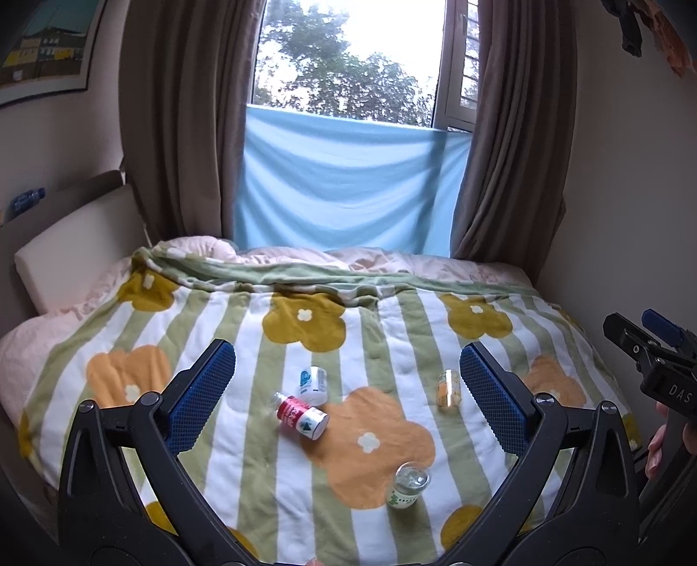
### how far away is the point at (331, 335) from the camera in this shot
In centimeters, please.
It's roughly 77.8 centimeters from the lens.

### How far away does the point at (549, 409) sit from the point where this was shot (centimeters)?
Approximately 5.8 centimeters.

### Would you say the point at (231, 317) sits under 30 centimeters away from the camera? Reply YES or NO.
NO

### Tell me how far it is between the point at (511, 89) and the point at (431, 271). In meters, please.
0.869 meters

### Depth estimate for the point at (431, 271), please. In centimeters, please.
Approximately 112.1 centimeters.

